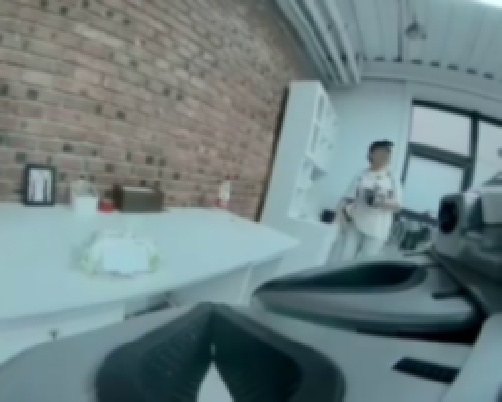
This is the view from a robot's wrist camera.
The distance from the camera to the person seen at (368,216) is 5.2 feet.
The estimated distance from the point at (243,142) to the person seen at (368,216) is 3.8 feet.
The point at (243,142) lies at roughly 4.7 feet from the camera.
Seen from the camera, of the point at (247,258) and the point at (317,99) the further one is the point at (317,99).
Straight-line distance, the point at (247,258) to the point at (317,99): 4.8 feet.
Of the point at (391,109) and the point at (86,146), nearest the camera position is the point at (86,146).
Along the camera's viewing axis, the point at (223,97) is 3.8 feet out.
